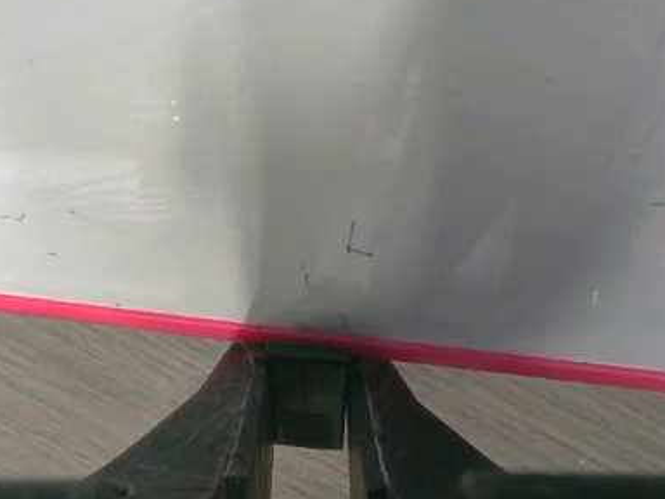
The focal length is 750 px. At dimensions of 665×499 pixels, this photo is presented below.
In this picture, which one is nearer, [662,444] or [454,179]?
[454,179]

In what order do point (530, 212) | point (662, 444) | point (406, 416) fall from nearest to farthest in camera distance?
point (406, 416), point (530, 212), point (662, 444)

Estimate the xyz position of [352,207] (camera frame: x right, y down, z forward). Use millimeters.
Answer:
(3, -7, 124)

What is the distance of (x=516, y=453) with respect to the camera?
19.6 centimetres

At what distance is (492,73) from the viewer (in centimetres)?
11.1

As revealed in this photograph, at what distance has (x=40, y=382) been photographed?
21.9 cm

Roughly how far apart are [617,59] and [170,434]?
80mm

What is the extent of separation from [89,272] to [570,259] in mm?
85

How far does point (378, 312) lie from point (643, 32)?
62 mm

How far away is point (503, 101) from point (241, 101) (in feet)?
0.132

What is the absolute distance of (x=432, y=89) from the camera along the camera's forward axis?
11.4 centimetres

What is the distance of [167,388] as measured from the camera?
0.692ft

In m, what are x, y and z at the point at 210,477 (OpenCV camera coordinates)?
(-0.013, 0.024, 0.079)

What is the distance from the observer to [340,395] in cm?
13.4

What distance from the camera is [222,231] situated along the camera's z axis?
13.0 cm

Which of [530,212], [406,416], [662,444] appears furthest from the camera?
[662,444]

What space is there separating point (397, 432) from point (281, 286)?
4.6cm

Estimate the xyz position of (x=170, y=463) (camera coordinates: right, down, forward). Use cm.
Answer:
(-1.8, 2.4, 8.3)

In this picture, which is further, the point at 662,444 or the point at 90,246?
the point at 662,444

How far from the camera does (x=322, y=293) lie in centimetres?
13.3

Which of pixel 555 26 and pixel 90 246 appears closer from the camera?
pixel 555 26

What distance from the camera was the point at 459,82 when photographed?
0.368 feet

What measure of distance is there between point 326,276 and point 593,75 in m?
0.054
